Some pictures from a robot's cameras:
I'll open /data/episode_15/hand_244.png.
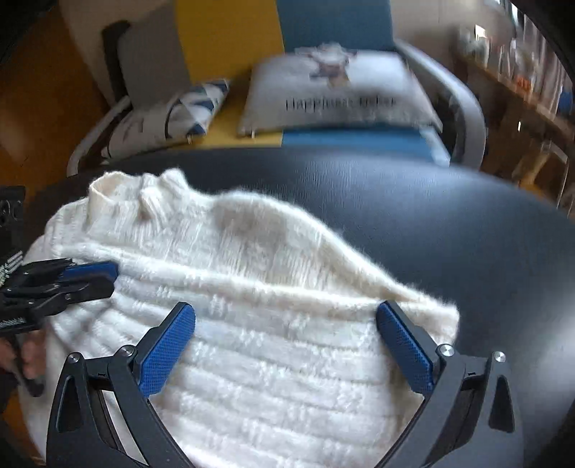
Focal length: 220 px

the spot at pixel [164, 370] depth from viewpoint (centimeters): 7.3
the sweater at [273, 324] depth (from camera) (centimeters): 10.8
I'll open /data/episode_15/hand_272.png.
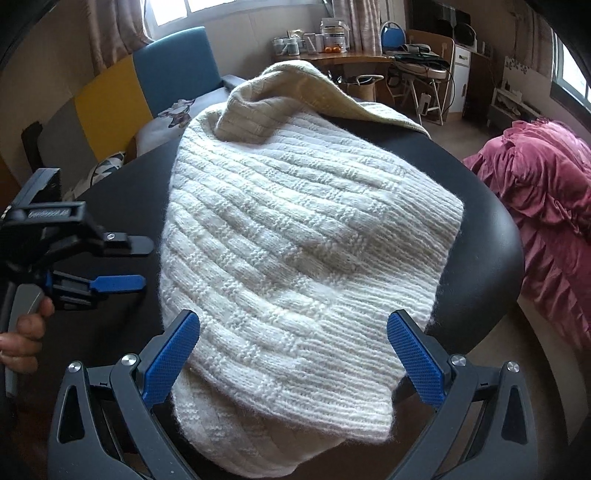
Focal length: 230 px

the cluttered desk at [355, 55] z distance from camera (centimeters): 75.9
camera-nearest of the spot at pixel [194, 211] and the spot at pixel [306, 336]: spot at pixel [306, 336]
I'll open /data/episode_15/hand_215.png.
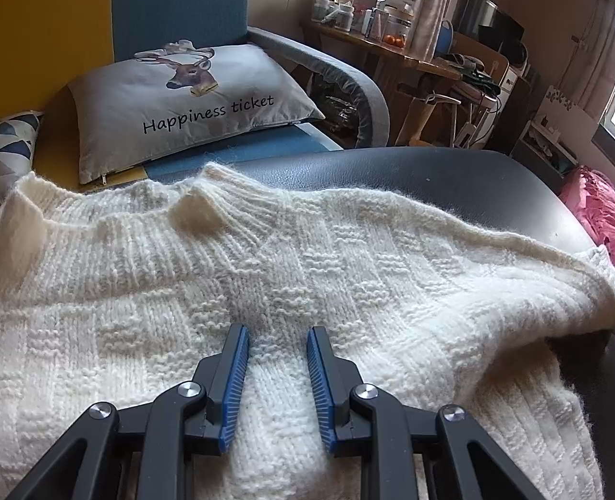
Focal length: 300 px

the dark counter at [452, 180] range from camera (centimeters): 27.8
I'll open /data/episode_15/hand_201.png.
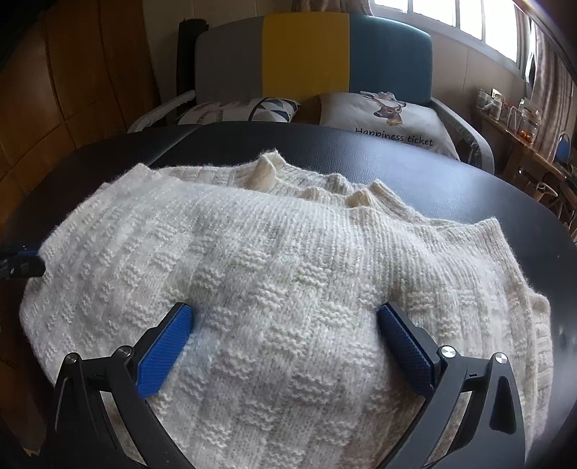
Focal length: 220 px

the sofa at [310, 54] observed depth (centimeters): 68.0
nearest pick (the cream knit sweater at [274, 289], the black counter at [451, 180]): cream knit sweater
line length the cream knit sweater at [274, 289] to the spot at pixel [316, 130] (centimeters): 32.2
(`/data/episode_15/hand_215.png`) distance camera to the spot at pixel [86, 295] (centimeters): 10.2
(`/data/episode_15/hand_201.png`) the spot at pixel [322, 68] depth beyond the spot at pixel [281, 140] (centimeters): 38.6
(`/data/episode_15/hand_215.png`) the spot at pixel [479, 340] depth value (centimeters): 10.7
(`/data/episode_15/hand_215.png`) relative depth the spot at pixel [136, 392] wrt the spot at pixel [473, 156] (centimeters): -26.6
